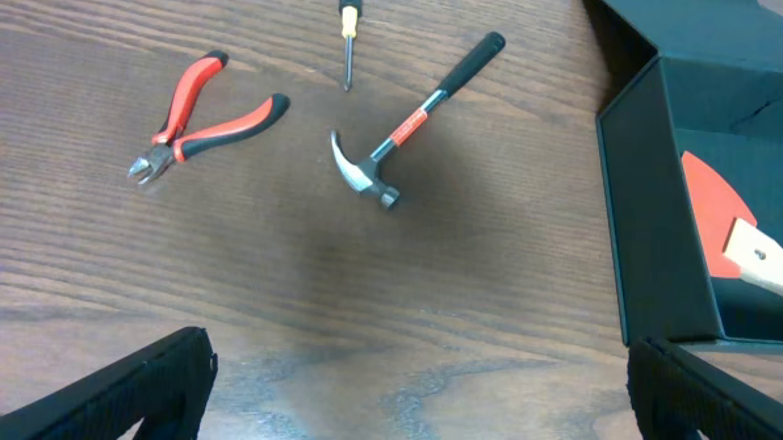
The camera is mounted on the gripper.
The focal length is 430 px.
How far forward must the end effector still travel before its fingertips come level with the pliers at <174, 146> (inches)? 7.7 in.
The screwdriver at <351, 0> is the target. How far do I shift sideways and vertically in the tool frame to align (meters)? Left 0.059 m and up 0.069 m.
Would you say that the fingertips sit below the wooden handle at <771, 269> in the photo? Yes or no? Yes.
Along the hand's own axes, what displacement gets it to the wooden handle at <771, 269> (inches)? Right 9.8 in, down 4.1 in and forward 7.1 in.
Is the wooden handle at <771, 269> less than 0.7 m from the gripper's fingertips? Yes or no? Yes.
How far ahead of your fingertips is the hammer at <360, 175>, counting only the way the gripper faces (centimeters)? 19.6 cm.
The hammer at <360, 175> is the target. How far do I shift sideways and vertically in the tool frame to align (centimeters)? Left 4.2 cm and down 3.7 cm.
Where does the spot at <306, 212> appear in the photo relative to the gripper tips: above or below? Above.
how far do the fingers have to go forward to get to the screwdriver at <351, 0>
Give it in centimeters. 31.0 cm.
